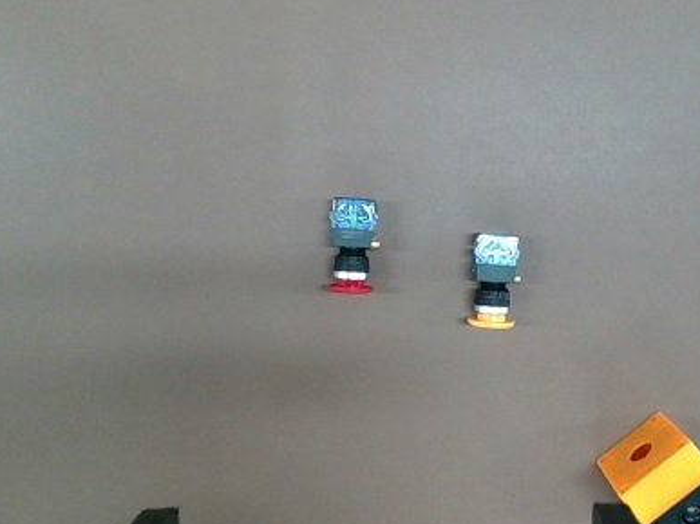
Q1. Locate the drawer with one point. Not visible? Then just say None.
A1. None

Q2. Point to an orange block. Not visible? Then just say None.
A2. (662, 479)

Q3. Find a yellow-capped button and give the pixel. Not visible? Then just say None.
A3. (494, 277)

